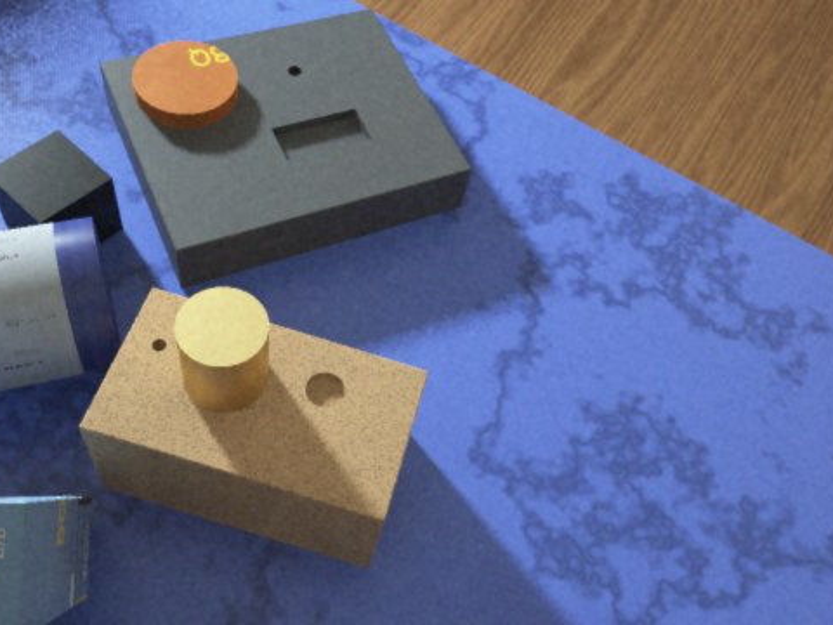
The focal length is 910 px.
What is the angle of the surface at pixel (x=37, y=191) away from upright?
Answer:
90°.
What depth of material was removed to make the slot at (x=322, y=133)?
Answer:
0.6 centimetres.
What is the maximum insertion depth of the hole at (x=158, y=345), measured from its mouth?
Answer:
0.7 centimetres.
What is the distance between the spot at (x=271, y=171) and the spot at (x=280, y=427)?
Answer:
14.7 centimetres.
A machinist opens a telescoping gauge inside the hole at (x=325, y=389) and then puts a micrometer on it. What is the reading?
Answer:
1.5 centimetres.
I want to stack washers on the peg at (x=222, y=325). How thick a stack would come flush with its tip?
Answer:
3.5 centimetres.
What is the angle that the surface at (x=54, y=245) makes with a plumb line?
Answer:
81°.
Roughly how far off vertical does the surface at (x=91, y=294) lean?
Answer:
56°.
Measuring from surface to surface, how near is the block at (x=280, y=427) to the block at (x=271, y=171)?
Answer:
3.7 centimetres.
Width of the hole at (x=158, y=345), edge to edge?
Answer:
0.5 centimetres.
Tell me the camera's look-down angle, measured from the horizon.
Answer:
57°.
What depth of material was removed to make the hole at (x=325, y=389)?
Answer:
0.4 centimetres.
